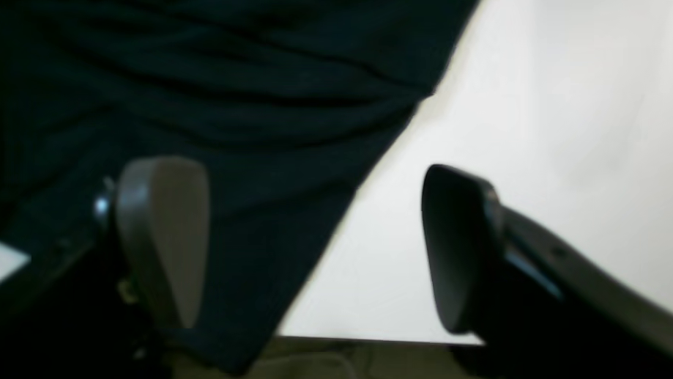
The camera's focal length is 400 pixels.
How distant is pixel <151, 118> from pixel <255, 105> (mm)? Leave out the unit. 48
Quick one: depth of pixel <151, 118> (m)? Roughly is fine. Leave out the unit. 0.18
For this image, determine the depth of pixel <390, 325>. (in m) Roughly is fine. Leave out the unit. 0.20
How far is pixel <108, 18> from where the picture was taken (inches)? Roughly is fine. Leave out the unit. 7
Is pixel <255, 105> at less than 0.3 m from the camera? yes
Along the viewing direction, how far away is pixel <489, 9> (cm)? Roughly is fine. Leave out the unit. 23
